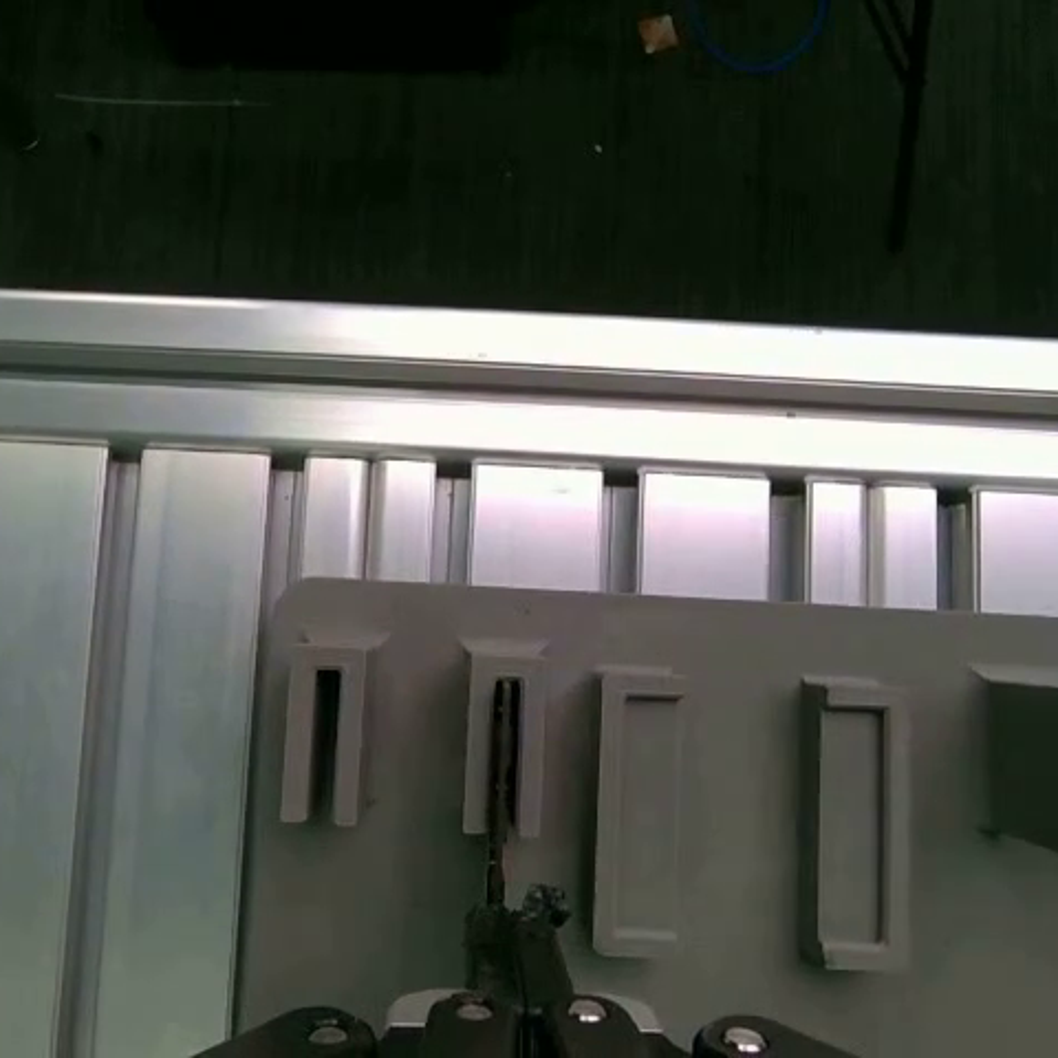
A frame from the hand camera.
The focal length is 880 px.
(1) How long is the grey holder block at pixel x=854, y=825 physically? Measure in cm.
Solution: 6.0
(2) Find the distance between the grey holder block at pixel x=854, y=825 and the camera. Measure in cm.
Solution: 18.3
